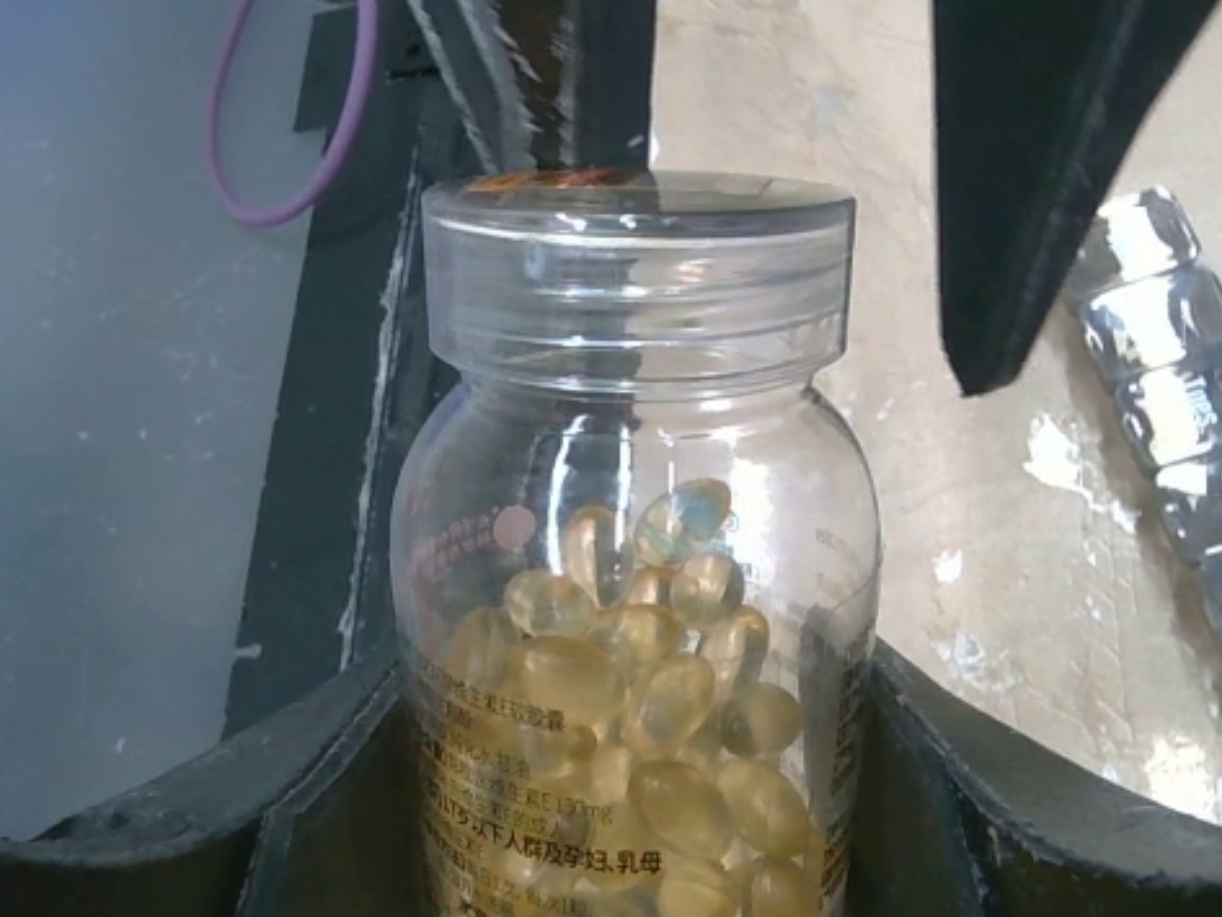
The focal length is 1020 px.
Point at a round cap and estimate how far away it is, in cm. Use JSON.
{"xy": [595, 277], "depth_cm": 8.0}
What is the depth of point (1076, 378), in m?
0.323
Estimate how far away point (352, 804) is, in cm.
9.0
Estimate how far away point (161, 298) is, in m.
0.451
